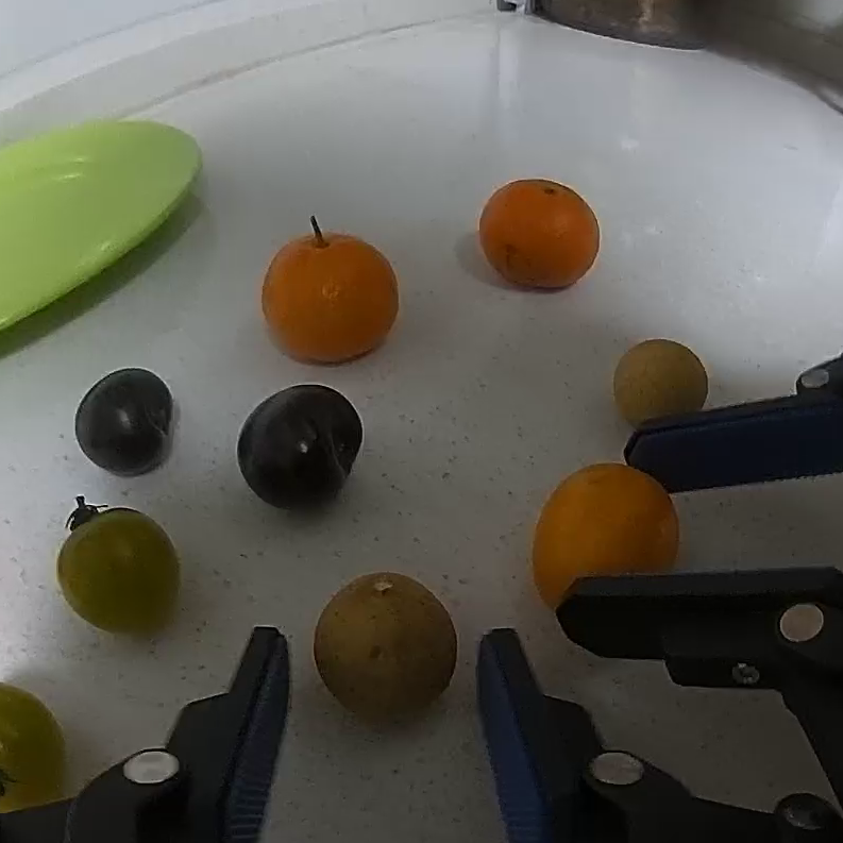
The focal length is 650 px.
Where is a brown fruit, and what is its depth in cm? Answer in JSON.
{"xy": [385, 646], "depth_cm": 11.1}
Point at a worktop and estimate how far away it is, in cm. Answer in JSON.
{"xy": [708, 107], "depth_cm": 37.1}
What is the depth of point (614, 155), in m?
0.299
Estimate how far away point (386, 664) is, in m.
0.110
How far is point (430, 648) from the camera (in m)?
0.113
